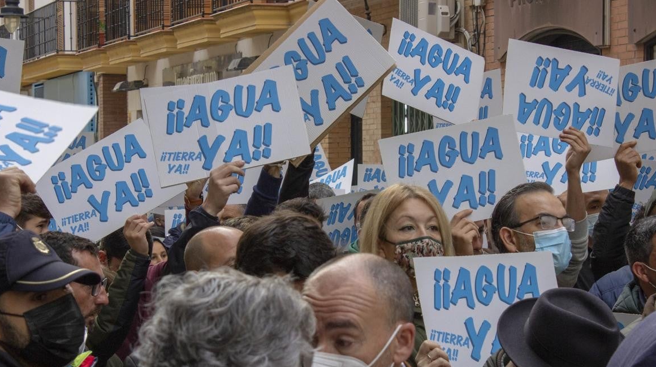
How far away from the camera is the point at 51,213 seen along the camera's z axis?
608cm

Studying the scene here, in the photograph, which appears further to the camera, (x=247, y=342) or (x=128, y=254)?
(x=128, y=254)

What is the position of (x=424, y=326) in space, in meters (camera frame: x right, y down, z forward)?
(0.37, 0.54, 4.05)

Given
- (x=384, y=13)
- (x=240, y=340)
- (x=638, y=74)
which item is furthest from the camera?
(x=384, y=13)

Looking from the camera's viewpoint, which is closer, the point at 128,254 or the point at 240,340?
the point at 240,340

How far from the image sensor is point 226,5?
19.7 m

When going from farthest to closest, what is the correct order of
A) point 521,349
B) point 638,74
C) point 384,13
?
point 384,13 > point 638,74 > point 521,349

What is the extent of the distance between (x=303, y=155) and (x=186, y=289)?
320 cm

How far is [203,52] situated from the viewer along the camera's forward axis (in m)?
22.5

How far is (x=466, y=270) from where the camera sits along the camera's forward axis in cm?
410

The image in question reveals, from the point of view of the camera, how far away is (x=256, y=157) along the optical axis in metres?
5.24

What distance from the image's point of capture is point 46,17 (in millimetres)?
33367

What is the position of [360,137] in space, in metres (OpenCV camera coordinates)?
(0.53, -0.76, 17.33)

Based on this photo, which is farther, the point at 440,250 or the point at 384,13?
the point at 384,13

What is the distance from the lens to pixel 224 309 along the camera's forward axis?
1947 millimetres

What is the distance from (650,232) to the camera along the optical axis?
450 cm

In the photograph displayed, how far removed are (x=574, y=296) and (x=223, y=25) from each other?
17310mm

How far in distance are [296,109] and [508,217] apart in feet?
4.11

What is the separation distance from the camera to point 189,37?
21696mm

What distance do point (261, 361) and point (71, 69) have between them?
99.6ft

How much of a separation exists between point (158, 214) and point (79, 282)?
7.10 meters

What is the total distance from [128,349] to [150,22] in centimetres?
2056

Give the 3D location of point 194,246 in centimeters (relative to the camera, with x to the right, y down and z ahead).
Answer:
(-50, 23, 396)
